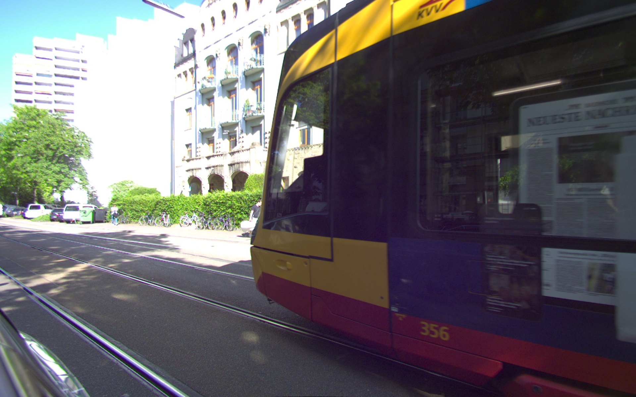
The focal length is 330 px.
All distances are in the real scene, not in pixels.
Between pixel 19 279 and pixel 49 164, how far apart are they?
38044mm

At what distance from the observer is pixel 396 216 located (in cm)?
257

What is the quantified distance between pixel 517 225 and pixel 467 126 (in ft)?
2.27

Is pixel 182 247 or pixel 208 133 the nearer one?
pixel 182 247

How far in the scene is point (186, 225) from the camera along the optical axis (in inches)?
864

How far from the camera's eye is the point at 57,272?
294 inches

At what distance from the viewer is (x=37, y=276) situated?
7071 mm

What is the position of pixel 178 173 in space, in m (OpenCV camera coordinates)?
(-13.52, -2.33, 33.21)

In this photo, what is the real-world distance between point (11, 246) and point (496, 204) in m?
16.9

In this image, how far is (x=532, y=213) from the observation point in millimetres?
1970

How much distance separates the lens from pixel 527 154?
1970mm

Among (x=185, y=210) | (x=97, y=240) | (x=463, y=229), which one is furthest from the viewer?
(x=185, y=210)

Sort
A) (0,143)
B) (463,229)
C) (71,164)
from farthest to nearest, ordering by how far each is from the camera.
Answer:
(0,143) > (71,164) > (463,229)

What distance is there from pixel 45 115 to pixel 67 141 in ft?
41.3

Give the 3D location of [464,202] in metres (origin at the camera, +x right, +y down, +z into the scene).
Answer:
(1.02, 0.04, 2.23)

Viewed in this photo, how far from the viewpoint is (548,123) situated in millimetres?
1927

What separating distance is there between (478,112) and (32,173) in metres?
49.8

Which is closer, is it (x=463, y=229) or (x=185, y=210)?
(x=463, y=229)

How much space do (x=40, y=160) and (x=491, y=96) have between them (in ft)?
166

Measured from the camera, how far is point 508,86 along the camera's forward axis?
204 cm

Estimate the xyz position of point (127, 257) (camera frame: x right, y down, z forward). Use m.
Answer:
(-5.37, 1.71, 9.56)

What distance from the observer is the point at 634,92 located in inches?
131

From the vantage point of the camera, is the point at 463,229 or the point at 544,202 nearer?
the point at 544,202
